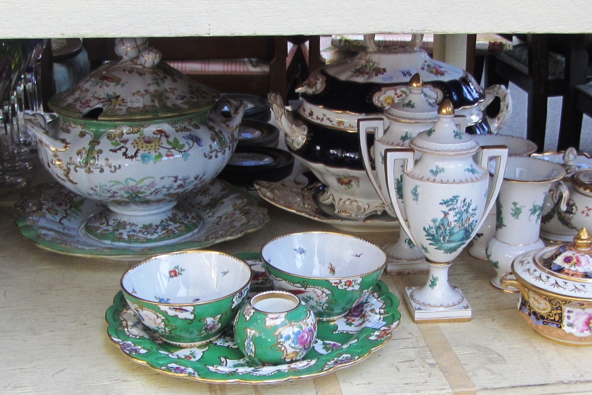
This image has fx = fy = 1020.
[INFO] proximity winner the orange floral lidded tureen at x=577, y=292 vs the tureen lid at x=385, y=80: the orange floral lidded tureen
[INFO] viewer distance to the point at x=45, y=320: 96 cm
[INFO] camera range to the small green pot at x=275, y=328: 85 cm
